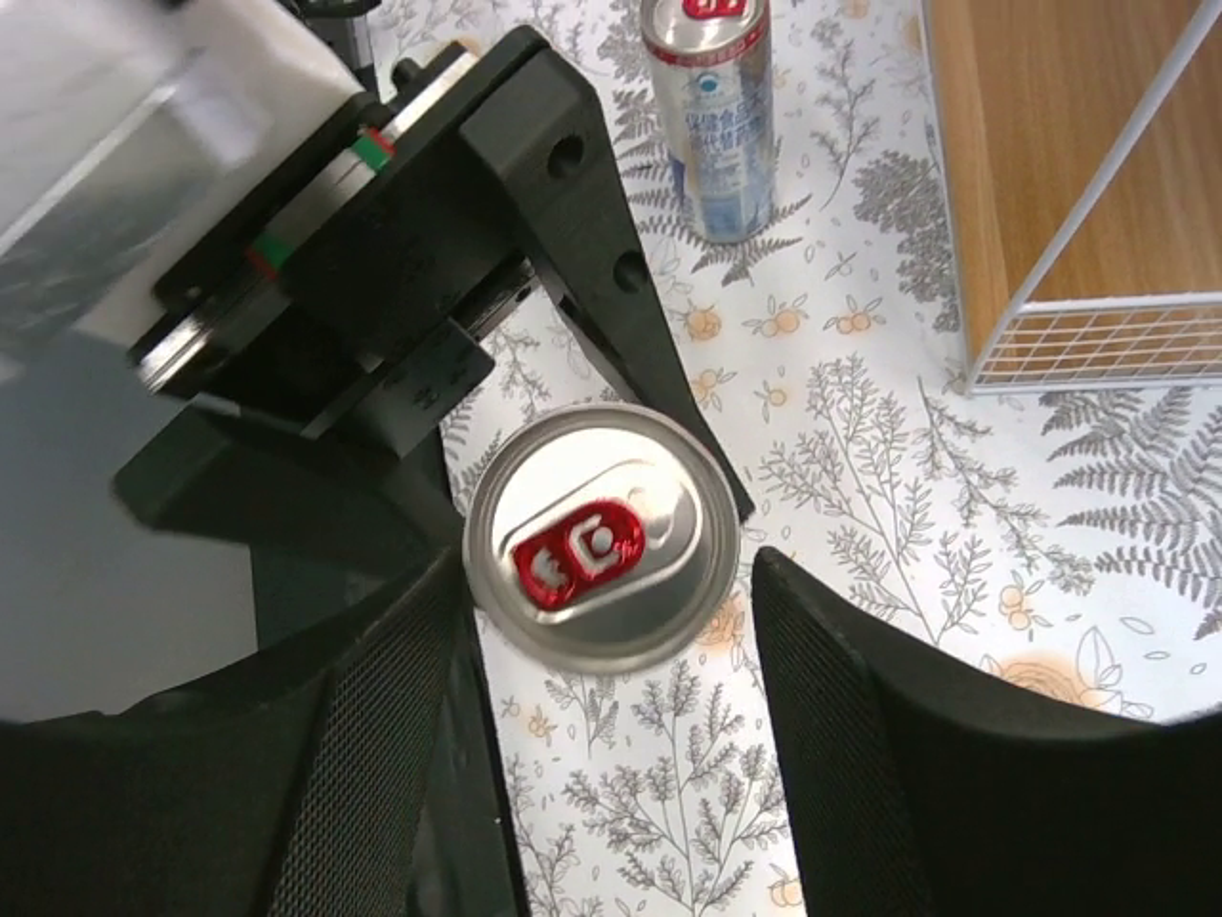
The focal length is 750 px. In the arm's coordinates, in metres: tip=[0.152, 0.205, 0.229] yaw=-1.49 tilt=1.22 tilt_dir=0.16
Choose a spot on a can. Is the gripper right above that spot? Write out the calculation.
Can: at (600, 535)
Going straight down, the gripper lands at: (604, 563)
Gap right in the image ≈ 0.001 m
Gap up in the image ≈ 0.003 m
Image right, in the arm's axes = (cos(yaw), sin(yaw)) = (cos(-1.49), sin(-1.49)) = (0.081, -0.997)
Image up, in the arm's axes = (-sin(yaw), cos(yaw)) = (0.997, 0.081)
Move = gap right × image right + gap up × image up = 0.001 × (0.081, -0.997) + 0.003 × (0.997, 0.081) = (0.003, -0.001) m
Goal = tip + move = (0.152, 0.205) + (0.003, -0.001) = (0.155, 0.204) m
Length of the move = √(0.003² + (-0.001)²) = 0.003 m
Lined up (within 0.02 m)? 0.003 < 0.02, so yes
